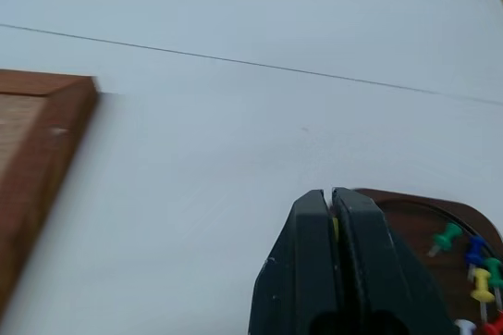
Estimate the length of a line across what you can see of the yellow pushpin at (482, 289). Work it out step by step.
True size ≈ 2.4 cm
Endpoints: (482, 269), (482, 321)
Size in the image = 321 - 269 = 52 px
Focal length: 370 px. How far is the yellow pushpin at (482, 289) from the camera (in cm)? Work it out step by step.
Distance = focal length × true size / size in the image = 370 × 2.4 / 52 = 17.1 cm
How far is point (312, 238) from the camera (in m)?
0.070
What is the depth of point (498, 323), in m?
0.159
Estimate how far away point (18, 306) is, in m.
0.142
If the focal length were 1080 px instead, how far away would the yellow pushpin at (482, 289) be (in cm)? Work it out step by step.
Distance = focal length × true size / size in the image = 1080 × 2.4 / 52 = 49.8 cm
